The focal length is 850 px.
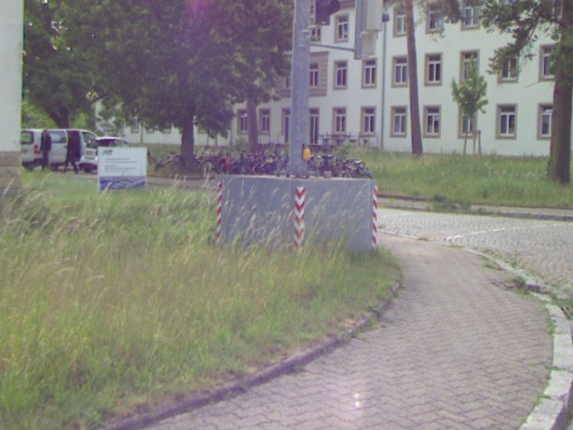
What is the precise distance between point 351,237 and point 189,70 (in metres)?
22.9

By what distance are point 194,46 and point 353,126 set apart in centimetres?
3406

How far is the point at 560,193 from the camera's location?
22847 millimetres

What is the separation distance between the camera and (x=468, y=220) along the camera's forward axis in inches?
688

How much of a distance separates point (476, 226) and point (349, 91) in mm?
49298

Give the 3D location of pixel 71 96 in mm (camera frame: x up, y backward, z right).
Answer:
(6876, -50136, -13051)

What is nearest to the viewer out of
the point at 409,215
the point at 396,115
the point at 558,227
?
the point at 558,227

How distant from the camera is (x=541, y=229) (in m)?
16.0

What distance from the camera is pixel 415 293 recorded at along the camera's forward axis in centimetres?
865

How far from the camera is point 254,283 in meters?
7.23

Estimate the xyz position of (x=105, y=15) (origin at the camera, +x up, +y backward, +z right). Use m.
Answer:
(6.41, -27.68, -6.08)

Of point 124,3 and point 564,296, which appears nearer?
point 564,296

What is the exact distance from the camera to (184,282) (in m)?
6.95

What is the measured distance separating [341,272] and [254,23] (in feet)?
73.4

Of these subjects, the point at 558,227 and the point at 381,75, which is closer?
the point at 558,227

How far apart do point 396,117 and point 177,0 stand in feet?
115

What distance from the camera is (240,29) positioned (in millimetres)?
32839

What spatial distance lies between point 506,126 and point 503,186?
34.8 m

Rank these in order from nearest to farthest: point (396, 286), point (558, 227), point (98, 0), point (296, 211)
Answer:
1. point (396, 286)
2. point (296, 211)
3. point (558, 227)
4. point (98, 0)

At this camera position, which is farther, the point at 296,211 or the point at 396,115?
the point at 396,115

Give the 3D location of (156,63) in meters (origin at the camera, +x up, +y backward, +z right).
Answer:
(5.01, -28.59, -4.48)

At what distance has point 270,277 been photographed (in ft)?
23.5

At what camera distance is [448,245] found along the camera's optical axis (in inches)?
513
